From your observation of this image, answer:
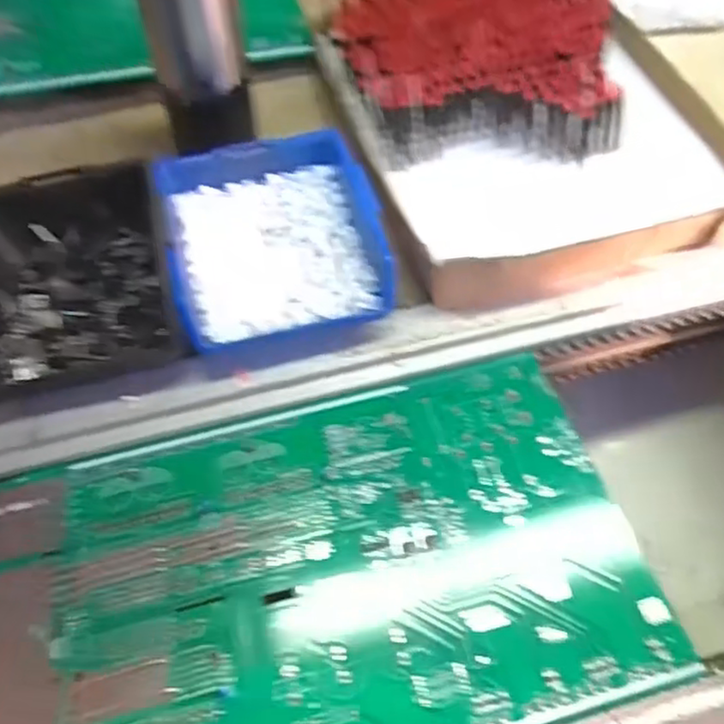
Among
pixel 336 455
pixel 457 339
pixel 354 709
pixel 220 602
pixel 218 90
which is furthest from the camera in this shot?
pixel 218 90

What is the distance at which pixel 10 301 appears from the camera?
1.289ft

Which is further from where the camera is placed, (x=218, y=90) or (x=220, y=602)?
(x=218, y=90)

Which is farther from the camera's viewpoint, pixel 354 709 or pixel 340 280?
pixel 340 280

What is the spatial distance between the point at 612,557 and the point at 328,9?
45.0 cm

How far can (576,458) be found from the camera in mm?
358

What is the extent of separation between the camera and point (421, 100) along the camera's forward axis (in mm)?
430

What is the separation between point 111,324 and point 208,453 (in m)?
0.103

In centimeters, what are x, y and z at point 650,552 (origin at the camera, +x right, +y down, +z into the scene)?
(18.4, 12.2, 43.1)

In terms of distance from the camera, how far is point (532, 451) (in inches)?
14.22

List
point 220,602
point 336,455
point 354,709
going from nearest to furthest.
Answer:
1. point 354,709
2. point 220,602
3. point 336,455

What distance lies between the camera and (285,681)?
0.292 metres

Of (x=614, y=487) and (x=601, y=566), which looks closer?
(x=601, y=566)

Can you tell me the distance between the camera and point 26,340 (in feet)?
1.240

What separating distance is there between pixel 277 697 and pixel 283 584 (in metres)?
0.050

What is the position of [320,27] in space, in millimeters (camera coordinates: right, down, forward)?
(-33, -262, 530)

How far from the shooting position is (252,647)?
11.89 inches

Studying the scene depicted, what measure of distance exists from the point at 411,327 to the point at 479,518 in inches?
4.74

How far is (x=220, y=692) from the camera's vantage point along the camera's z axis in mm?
290

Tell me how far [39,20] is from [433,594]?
0.491 meters

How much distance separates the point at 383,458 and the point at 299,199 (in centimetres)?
17.7

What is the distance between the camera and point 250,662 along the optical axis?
0.298 meters

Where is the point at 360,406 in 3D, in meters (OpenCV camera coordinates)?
(-0.001, 0.025, 0.382)
